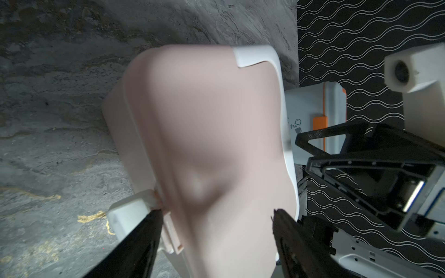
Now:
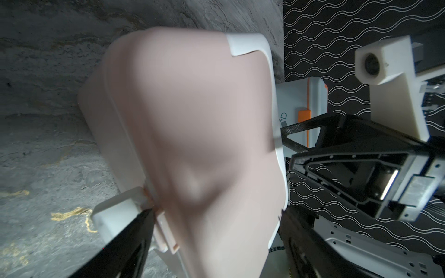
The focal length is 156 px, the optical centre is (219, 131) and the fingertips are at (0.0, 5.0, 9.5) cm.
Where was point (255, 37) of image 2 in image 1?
[262, 49]
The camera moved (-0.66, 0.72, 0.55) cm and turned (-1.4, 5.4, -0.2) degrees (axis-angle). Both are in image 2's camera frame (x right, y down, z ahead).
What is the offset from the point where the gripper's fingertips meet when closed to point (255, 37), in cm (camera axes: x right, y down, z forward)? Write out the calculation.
Match in image 1: (262, 49)
Lens distortion: small
Without the rotation = (262, 49) rotated by (1.4, -5.4, 0.2) degrees = (247, 46)
Parallax in y = 46 - 37 = 9 px, too small to triangulate
Depth ≈ 13.0 cm
Right of the camera ≈ 3.0 cm
Down from the camera ≈ -7.3 cm
From the fingertips = (right, down, depth) - fingertips = (3.0, -7.3, 13.0) - (0.0, 5.0, 9.5) = (3.0, -12.3, 3.5) cm
Between the fingers? no
